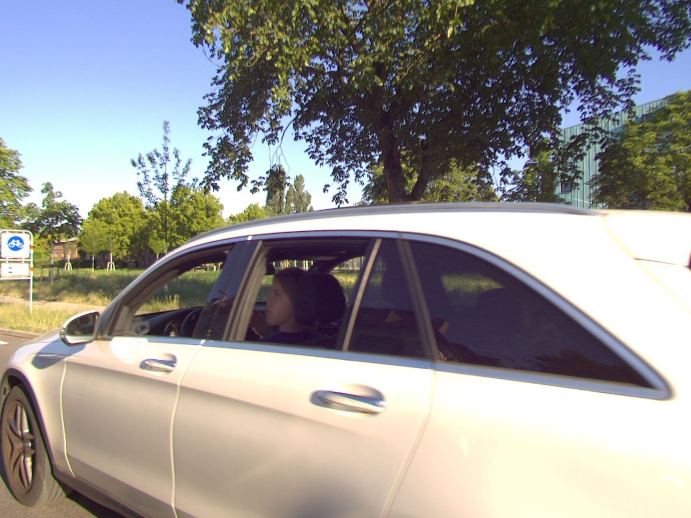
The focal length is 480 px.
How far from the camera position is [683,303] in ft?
6.92

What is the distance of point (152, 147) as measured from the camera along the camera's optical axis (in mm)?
16162

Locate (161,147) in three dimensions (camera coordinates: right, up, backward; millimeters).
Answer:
(-6312, 3711, -15978)

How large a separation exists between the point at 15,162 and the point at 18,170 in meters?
0.83

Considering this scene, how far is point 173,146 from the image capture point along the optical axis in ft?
53.9

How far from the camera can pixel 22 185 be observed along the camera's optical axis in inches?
1424

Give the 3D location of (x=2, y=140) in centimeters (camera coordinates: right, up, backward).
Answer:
(-2710, 910, -3646)

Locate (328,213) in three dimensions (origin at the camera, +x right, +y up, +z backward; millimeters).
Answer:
(-72, 178, -1903)

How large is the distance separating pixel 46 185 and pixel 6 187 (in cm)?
1808

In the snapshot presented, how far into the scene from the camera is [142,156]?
52.6ft

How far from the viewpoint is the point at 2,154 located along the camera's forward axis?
35464 mm

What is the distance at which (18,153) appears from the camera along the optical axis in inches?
1458

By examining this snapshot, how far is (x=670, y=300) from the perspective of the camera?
216cm

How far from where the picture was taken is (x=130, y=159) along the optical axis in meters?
15.6
